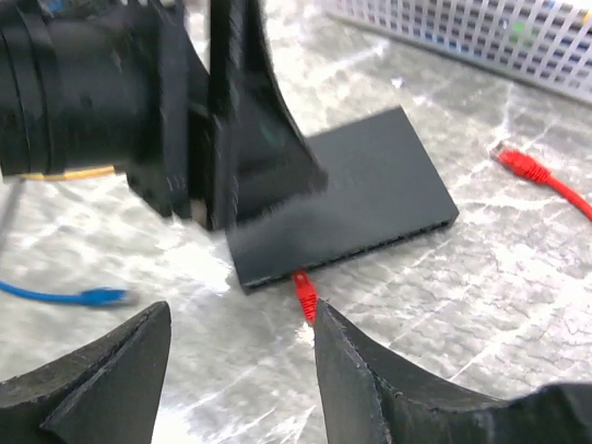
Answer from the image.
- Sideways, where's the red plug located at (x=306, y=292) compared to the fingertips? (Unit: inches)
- 1.6 inches to the right
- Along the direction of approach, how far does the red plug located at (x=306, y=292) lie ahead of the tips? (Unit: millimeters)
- 91 millimeters
